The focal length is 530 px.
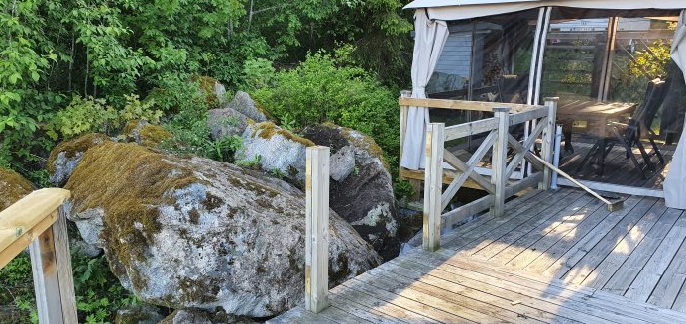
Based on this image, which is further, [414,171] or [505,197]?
[414,171]

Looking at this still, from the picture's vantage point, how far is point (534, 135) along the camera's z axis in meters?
5.61

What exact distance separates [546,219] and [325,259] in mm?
2728

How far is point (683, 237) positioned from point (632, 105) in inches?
68.5

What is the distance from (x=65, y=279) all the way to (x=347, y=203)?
378 cm

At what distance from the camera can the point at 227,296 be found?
141 inches

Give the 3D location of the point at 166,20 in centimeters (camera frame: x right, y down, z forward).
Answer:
(-251, -201, 744)

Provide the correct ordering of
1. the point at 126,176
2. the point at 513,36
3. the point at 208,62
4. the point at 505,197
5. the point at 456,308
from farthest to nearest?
the point at 208,62
the point at 513,36
the point at 505,197
the point at 126,176
the point at 456,308

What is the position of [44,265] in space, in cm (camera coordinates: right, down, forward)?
(-105, 36, 184)

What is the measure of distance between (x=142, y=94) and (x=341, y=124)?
2802 millimetres

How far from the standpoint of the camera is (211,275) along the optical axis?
358 cm

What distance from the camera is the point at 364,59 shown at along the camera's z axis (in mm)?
10860

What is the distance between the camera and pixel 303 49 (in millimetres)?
11897

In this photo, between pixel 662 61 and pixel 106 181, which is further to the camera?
pixel 662 61

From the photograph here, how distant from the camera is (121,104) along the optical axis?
21.8ft

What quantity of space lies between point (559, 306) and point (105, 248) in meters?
3.25

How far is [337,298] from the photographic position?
11.2 ft

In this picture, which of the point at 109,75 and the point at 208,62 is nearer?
the point at 109,75

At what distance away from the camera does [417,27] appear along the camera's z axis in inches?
266

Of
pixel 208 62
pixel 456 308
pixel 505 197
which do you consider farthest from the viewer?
pixel 208 62

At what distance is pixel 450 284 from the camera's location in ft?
11.8

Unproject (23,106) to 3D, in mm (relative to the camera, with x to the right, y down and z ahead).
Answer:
(-3433, -596, 5642)

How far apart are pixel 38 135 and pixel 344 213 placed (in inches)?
144
